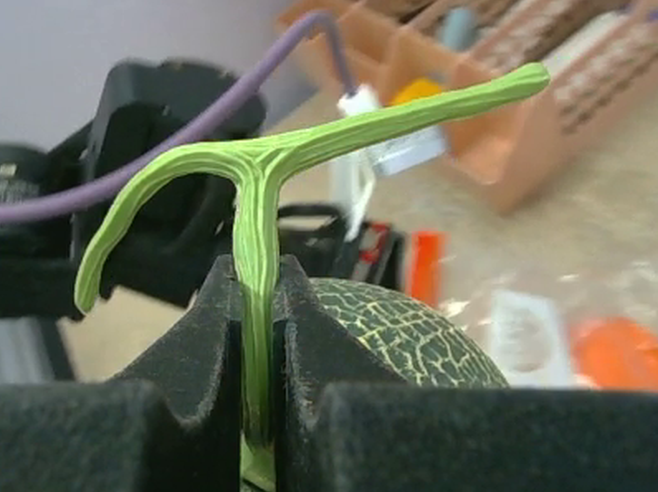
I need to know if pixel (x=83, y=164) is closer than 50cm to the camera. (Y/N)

Y

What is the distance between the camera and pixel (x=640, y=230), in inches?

19.5in

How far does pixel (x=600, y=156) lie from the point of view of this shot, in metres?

0.543m

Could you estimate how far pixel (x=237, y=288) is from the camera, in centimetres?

11.9cm

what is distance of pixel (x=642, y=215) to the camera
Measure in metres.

0.501m

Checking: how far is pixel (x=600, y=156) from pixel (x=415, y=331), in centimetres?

46.9cm

